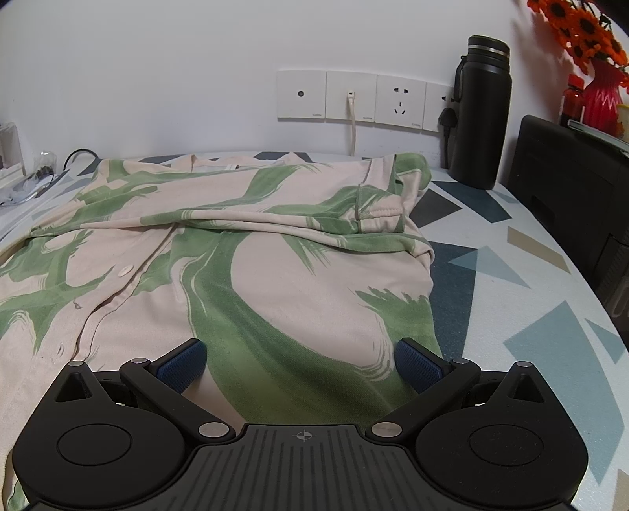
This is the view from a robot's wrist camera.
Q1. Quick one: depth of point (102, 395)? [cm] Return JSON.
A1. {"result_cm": 6.1}

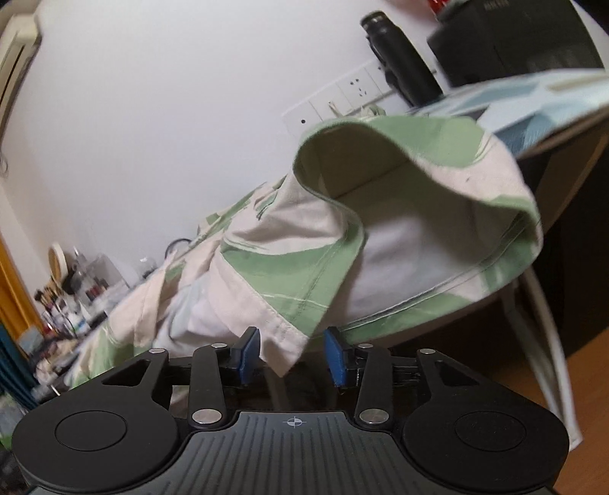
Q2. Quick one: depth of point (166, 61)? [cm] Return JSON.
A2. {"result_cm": 64.4}

